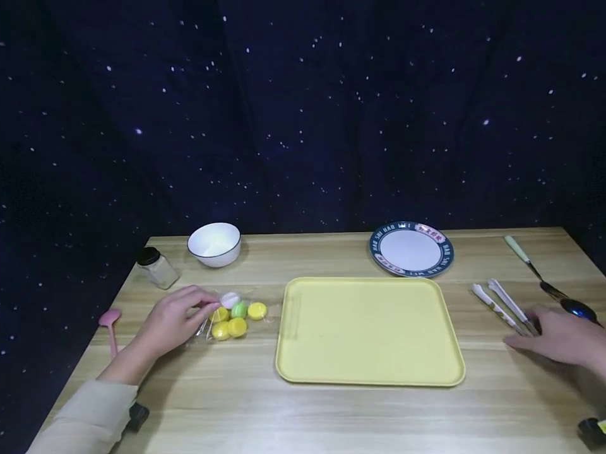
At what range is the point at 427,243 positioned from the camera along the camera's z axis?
694 mm

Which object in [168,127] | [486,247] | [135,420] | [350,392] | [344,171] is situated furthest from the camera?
[486,247]

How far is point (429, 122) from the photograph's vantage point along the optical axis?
1.761 ft

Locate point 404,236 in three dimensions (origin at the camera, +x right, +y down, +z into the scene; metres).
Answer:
(0.236, 0.025, 0.711)

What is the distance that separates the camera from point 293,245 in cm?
73.9

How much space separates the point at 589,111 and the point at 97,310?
3.054 ft

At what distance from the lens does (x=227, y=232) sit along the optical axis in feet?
2.236

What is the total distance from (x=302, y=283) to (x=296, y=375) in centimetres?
18.9

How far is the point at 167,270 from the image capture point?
0.648 metres

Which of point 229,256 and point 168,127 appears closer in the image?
point 168,127

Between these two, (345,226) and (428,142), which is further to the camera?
(345,226)

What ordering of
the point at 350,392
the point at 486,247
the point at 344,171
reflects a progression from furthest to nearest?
the point at 486,247 → the point at 344,171 → the point at 350,392

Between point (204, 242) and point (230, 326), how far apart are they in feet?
0.717

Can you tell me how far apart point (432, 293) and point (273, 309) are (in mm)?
307

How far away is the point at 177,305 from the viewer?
498mm

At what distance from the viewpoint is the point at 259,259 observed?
71.3 centimetres

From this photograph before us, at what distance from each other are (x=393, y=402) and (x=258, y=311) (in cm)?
28.1

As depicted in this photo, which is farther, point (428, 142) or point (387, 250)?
point (387, 250)

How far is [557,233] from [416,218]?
1.059 ft

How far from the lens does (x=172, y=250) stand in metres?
0.746

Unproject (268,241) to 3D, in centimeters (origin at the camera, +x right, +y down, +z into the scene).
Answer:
(-8.5, 4.0, 76.0)

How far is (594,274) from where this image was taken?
596 millimetres

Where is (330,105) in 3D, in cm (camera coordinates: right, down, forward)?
(4.5, -22.3, 51.4)
